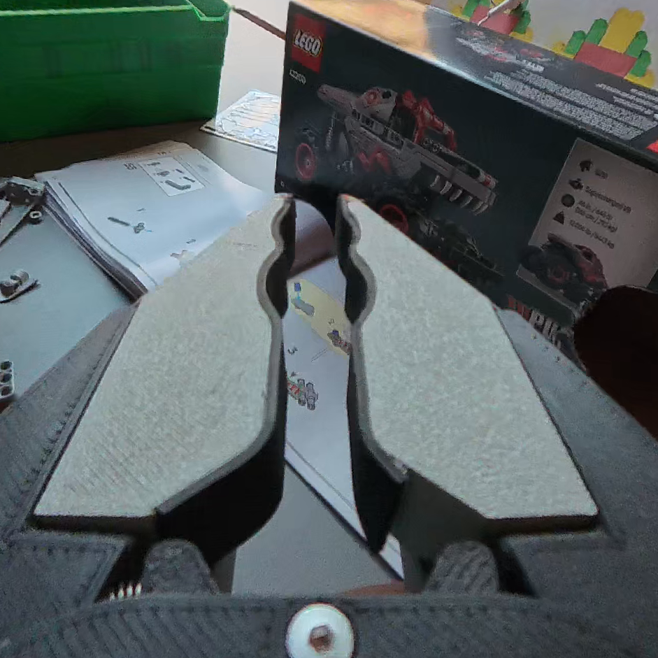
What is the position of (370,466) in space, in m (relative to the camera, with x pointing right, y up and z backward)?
(0.005, -0.016, -0.075)

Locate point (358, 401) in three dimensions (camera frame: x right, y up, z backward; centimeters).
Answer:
(0.4, -0.9, -8.1)

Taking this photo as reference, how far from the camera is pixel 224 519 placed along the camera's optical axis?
0.07 metres

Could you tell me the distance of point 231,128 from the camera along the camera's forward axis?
49.2cm

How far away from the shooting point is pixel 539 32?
1.214 ft

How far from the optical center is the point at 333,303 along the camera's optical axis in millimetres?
335

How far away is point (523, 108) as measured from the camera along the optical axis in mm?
249

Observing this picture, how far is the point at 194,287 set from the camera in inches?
3.94

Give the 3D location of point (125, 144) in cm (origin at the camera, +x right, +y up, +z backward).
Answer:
(-17.0, 15.8, -44.9)

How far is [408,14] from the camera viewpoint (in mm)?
335

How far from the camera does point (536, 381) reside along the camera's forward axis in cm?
8.5

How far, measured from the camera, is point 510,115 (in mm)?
255
